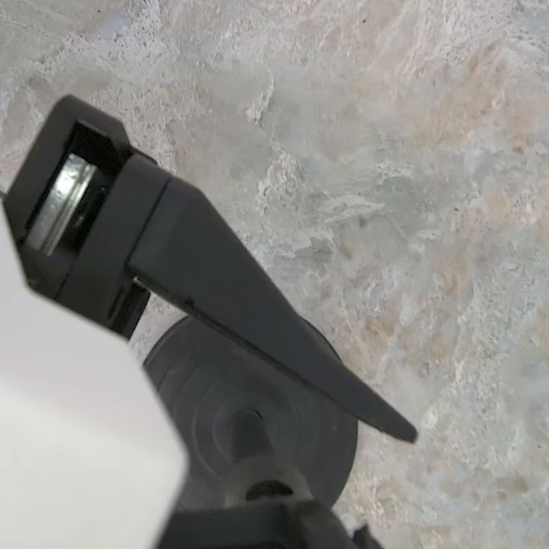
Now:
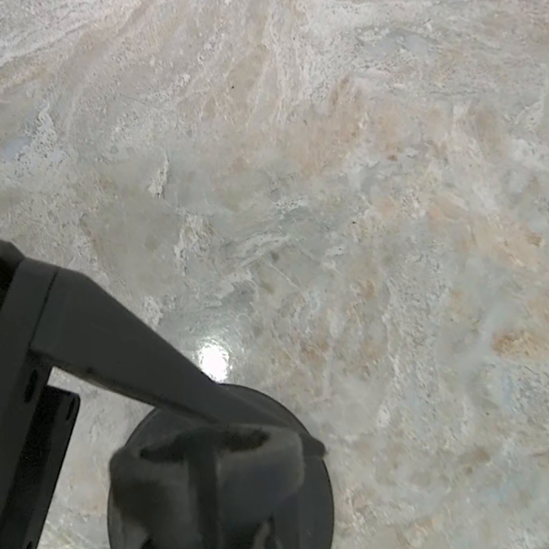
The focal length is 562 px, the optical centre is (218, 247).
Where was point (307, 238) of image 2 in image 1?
[402, 212]
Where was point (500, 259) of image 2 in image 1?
out of view
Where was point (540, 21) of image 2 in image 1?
out of view
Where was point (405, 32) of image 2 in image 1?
out of view
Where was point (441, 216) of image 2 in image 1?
out of view
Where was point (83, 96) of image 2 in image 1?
out of view
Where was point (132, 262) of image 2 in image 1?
[213, 186]
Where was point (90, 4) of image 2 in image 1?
out of view
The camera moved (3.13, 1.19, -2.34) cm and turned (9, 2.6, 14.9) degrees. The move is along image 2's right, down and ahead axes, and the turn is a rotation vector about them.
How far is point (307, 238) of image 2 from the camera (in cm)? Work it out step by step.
In image 1: (402, 212)
Lens distortion: small
Corrected for the turn = (402, 212) rotated by (-9, -2.6, -14.9) degrees = (370, 257)
Parallax in x = 370 − 307 = 63 px
Pixels from centre = 370 − 218 = 152 px
Depth = (focal length × move right − pixels from centre × move ahead) / parallax = (562 × 3.13 − 152 × (-2.34)) / 63 = (1759.06 − (-355.68)) / 63 = 2114.74 / 63 = 33.6 cm
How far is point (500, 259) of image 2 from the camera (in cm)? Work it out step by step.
In image 1: out of view, so can't triangulate
Depth ≈ 33.2 cm
